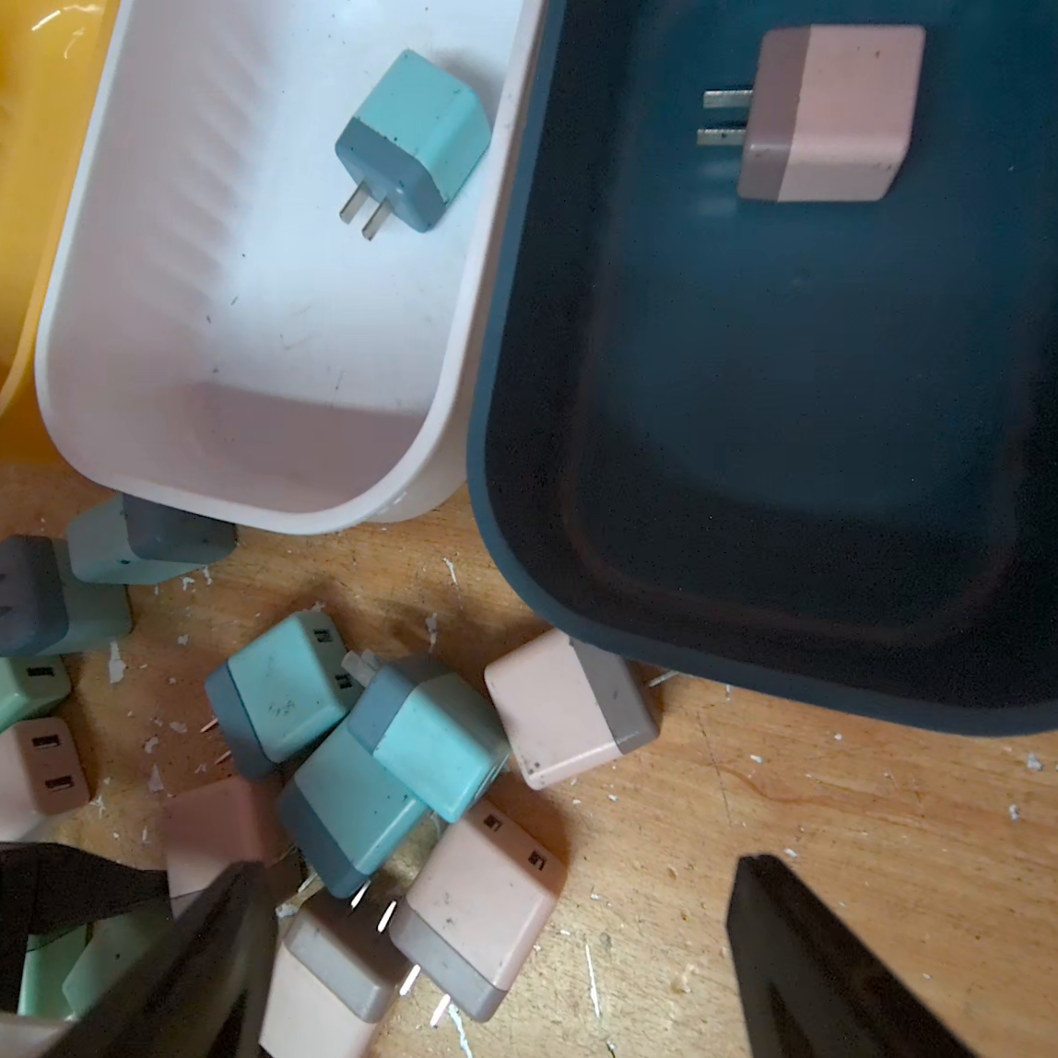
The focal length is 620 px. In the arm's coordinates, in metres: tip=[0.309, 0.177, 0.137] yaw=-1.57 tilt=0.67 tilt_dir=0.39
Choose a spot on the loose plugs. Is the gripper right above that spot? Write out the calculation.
Loose plugs: at (362, 727)
Going straight down, the gripper lands at: (597, 767)
Offset right in the picture ~ -0.071 m
Offset up in the picture ~ 0.009 m
Picture right, in the arm's axes = (cos(yaw), sin(yaw)) = (cos(-1.57), sin(-1.57)) = (0.001, -1.000)
Picture up, in the arm's axes = (-sin(yaw), cos(yaw)) = (1.000, 0.001)
Move = offset right * picture right + offset up * picture up = -0.071 * (0.001, -1.000) + 0.009 * (1.000, 0.001) = (0.009, 0.071) m
Goal = tip + move = (0.309, 0.177) + (0.009, 0.071) = (0.318, 0.248) m
Length of the move = sqrt(0.009**2 + 0.071**2) = 0.072 m
Lined up (within 0.02 m)? 0.072 >= 0.02, so no
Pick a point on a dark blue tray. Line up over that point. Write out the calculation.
Dark blue tray: at (880, 402)
Going straight down, the gripper lands at: (597, 767)
Offset right in the picture ~ 0.088 m
Offset up in the picture ~ 0.107 m
Picture right, in the arm's axes = (cos(yaw), sin(yaw)) = (cos(-1.57), sin(-1.57)) = (0.001, -1.000)
Picture up, in the arm's axes = (-sin(yaw), cos(yaw)) = (1.000, 0.001)
Move = offset right * picture right + offset up * picture up = 0.088 * (0.001, -1.000) + 0.107 * (1.000, 0.001) = (0.107, -0.088) m
Goal = tip + move = (0.309, 0.177) + (0.107, -0.088) = (0.416, 0.089) m
Length of the move = sqrt(0.107**2 + (-0.088)**2) = 0.139 m
Lined up to begin with (within 0.02 m)? 0.139 >= 0.02, so no
